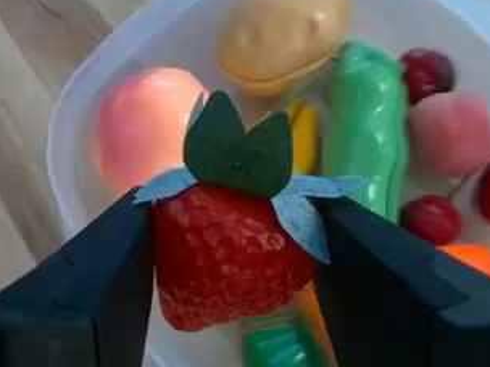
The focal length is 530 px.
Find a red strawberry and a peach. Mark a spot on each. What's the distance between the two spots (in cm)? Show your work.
Red strawberry: at (236, 268), depth ≈ 8.6 cm
Peach: at (452, 123), depth ≈ 18.6 cm
Difference in the image plane ≈ 9.0 cm
Depth difference = 18.6 - 8.6 = 10.0 cm
Total distance = √(difference in the image plane² + depth difference²) = √(9.0² + 10.0²) = 13.5 cm
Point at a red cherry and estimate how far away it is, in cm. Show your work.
Position in the image: (429, 74)
Edge pixels: (403, 79), (452, 65)
Size in pixels = √((452 - 403)² + (79 - 65)²) = 51 px
True size ≈ 2.1 cm
Depth = focal length · true size / size in pixels = 530 · 2.1 / 51 = 21.8 cm
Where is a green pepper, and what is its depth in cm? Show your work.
Position in the image: (365, 132)
Edge pixels: (326, 127), (405, 135)
Size in pixels = √((405 - 326)² + (135 - 127)²) = 79 px
True size ≈ 2.7 cm
Depth = focal length · true size / size in pixels = 530 · 2.7 / 79 = 18.1 cm
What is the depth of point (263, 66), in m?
0.20
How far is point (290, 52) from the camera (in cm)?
19.9
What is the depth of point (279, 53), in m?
0.20
